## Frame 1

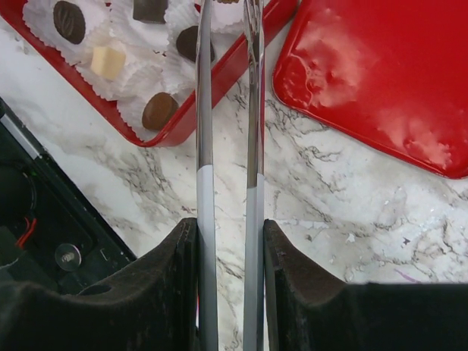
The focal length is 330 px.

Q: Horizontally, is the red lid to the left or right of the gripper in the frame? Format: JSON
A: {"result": "right"}
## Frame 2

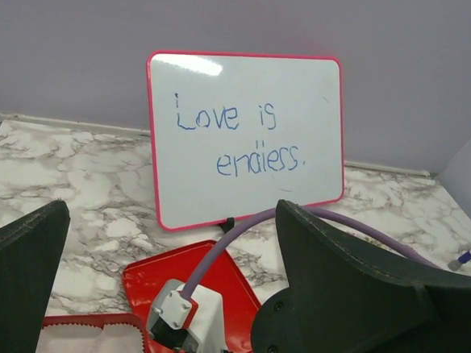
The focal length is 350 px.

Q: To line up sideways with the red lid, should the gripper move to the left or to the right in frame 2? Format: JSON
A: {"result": "left"}
